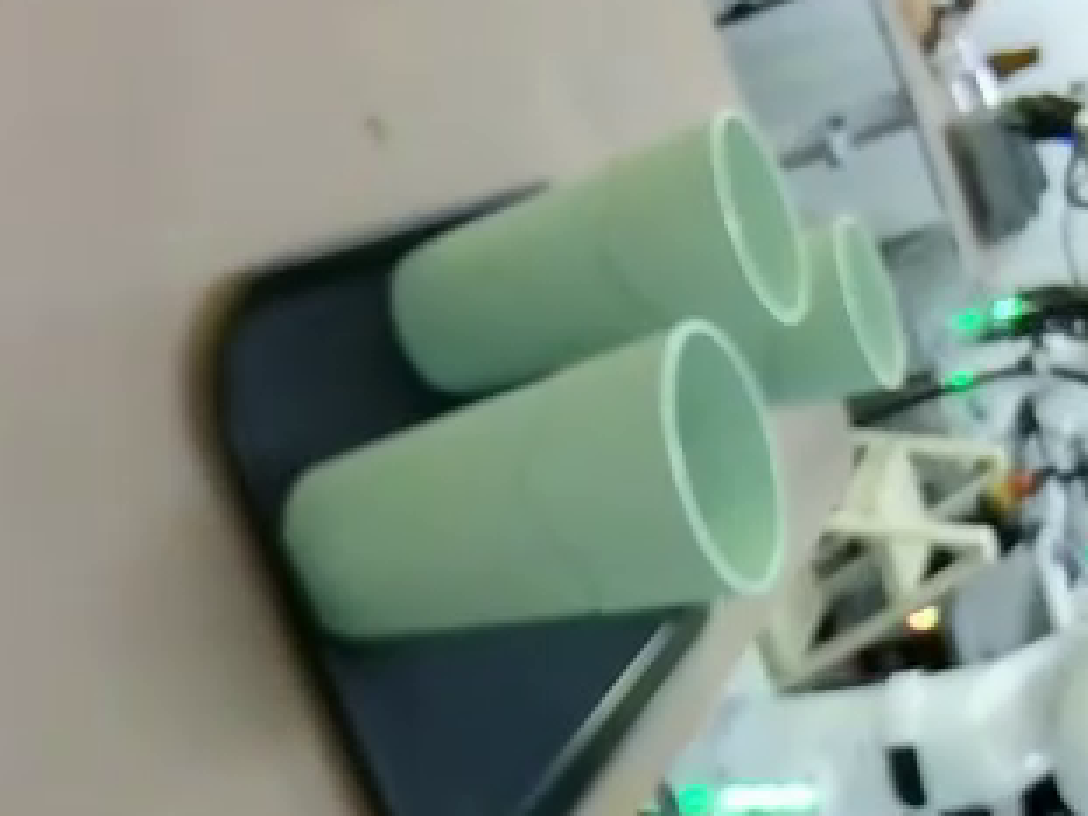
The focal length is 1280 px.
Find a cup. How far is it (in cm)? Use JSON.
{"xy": [610, 485], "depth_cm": 37.3}
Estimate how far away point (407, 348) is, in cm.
53.7
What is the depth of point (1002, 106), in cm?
226.4
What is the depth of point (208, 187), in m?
0.456
